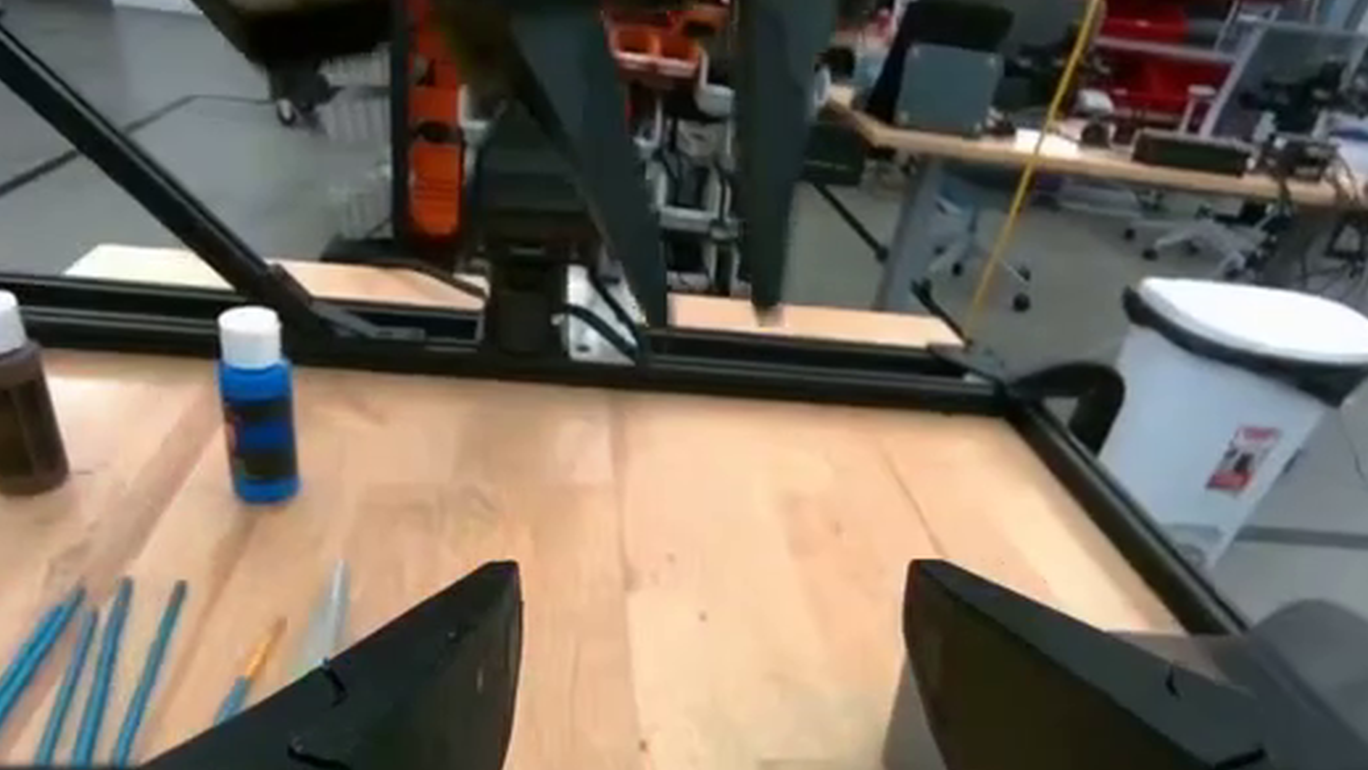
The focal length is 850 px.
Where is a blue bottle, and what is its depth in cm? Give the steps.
Location: (256, 407)
Opposite edges: (247, 305), (269, 505)
Span in pixels = √((269 − 247)² + (505 − 305)²) = 201 px
Actual span ≈ 10.4 cm
Distance = focal length × actual span ÷ span in pixels = 850 × 10.4 ÷ 201 = 44.0 cm
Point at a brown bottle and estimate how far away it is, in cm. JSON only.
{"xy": [6, 388], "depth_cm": 39.6}
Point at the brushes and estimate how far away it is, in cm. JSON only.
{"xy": [75, 663], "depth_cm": 34.0}
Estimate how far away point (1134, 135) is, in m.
2.226
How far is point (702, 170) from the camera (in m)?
2.190
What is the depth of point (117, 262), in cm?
67.6
